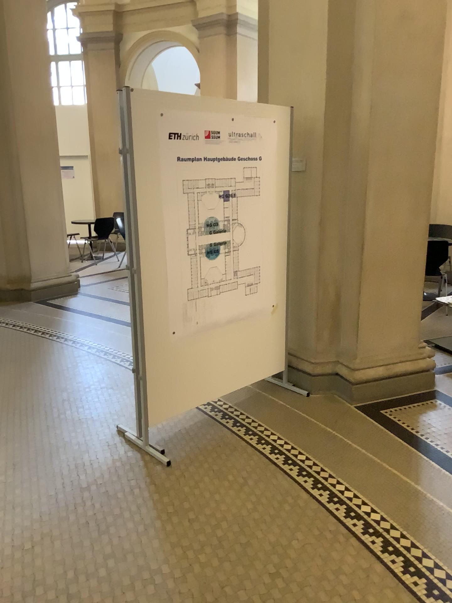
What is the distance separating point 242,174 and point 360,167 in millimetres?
819

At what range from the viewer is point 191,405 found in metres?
3.11

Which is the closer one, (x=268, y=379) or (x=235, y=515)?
(x=235, y=515)

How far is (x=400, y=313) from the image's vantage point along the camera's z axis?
3.52 m

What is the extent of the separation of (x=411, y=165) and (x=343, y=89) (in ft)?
2.17

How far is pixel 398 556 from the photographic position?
2.04m

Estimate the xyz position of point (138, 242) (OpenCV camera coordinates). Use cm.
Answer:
(-46, -30, 263)

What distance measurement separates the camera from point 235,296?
317cm

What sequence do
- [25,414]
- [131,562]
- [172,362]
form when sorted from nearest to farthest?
1. [131,562]
2. [172,362]
3. [25,414]

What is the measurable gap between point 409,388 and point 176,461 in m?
1.77

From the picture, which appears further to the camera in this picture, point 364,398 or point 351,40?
point 364,398

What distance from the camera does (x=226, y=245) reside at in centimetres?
303

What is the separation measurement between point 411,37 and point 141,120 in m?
1.79

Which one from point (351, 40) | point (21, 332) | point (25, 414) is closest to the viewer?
point (351, 40)

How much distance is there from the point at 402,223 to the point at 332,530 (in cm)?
204

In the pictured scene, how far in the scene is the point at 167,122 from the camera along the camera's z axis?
8.52 feet

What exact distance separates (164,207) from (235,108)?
77 cm

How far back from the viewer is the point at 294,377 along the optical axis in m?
3.65

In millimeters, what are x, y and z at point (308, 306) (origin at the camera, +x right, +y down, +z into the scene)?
(584, 47, 3580)

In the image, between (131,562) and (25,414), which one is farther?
(25,414)

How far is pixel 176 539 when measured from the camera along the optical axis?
7.09 ft

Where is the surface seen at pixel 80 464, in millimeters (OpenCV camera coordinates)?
(-804, 899, 2736)

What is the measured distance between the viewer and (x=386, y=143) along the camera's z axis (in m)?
3.15
